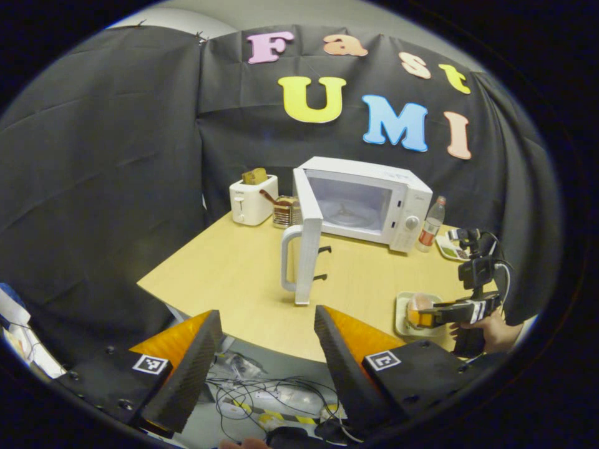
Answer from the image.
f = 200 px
- What's the depth to the point at (98,263), in mm?
- Its depth is about 481 mm.
- Would the point at (382,297) be farther from the viewpoint than the point at (248,220)? (Y/N)
- N.
- If I drew a straight line from the point at (382,297) to the point at (324,183), how long would it be, in mm?
- Around 472 mm.
- Is the point at (349,229) less than 500 mm from the camera? (Y/N)
- N.
